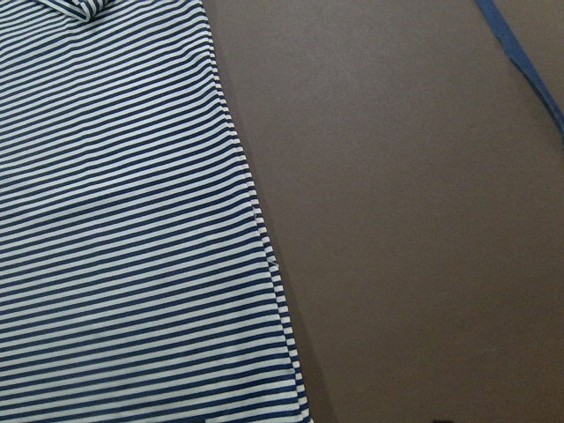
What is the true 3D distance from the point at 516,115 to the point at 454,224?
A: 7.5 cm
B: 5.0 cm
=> A
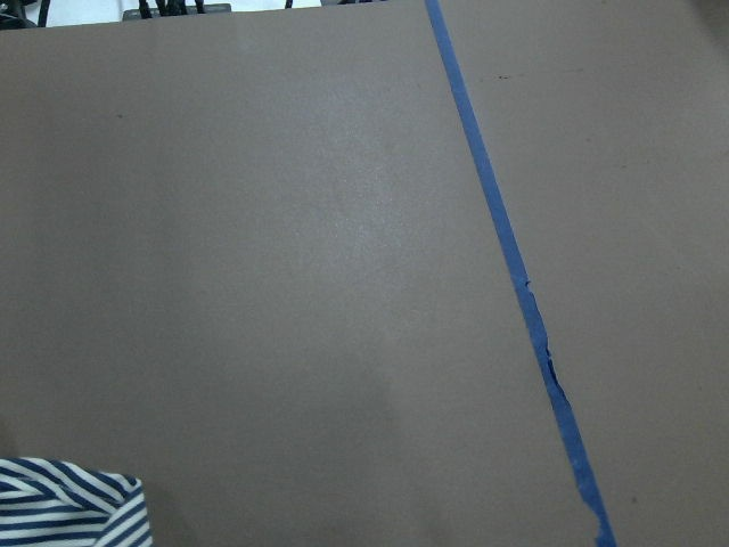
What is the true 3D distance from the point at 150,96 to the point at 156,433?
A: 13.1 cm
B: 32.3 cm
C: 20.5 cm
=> C
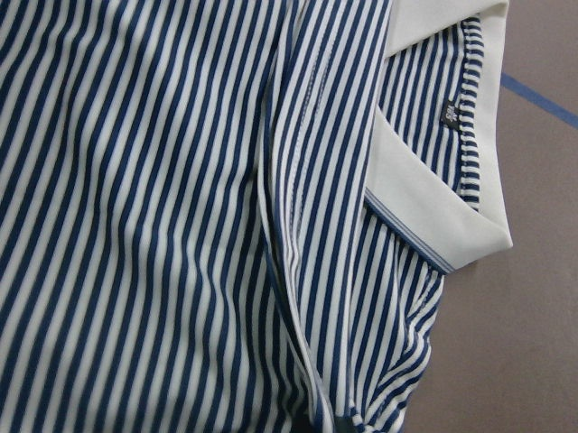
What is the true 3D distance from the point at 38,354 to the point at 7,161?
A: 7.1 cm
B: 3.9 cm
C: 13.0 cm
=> A
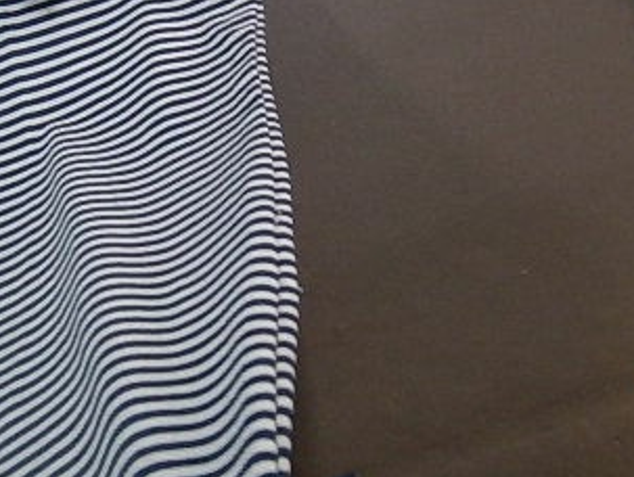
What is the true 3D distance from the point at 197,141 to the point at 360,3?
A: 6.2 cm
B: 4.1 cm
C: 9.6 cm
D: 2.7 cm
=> C
